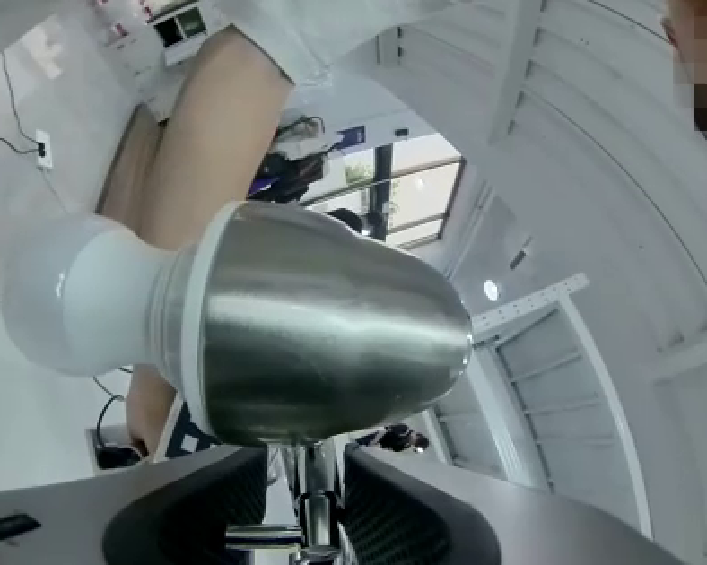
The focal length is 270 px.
From the viewpoint of this photo, the point at (474, 452) is 81.9cm away.
From the viewpoint of this photo, the point at (442, 431) is 108.6cm away.
From the viewpoint of this photo, the point at (549, 363) is 91.8cm away.
From the viewpoint of this photo, the point at (411, 74) is 254.0cm away.
From the viewpoint of this photo, the point at (490, 409) is 65.5cm away.
